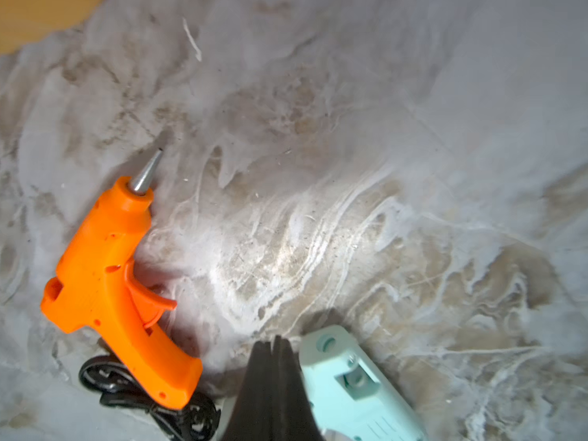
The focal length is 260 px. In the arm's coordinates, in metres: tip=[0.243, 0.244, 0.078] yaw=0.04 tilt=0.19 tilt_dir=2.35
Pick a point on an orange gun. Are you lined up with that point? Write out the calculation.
Orange gun: pixel (95, 296)
Spot straight below the gripper: (288, 258)
Offset right in the image ≈ -0.104 m
Offset up in the image ≈ -0.014 m
Image right, in the arm's axes = (cos(yaw), sin(yaw)) = (cos(0.04), sin(0.04)) = (0.999, 0.040)
Image up, in the arm's axes = (-sin(yaw), cos(yaw)) = (-0.040, 0.999)
Move = offset right × image right + offset up × image up = -0.104 × (0.999, 0.040) + (-0.014) × (-0.040, 0.999) = (-0.103, -0.018) m
New position = tip + move = (0.243, 0.244) + (-0.103, -0.018) = (0.140, 0.226) m
Distance to move = √((-0.103)² + (-0.018)²) = 0.105 m
Lined up (within 0.02 m)? 0.105 ≥ 0.02, so no
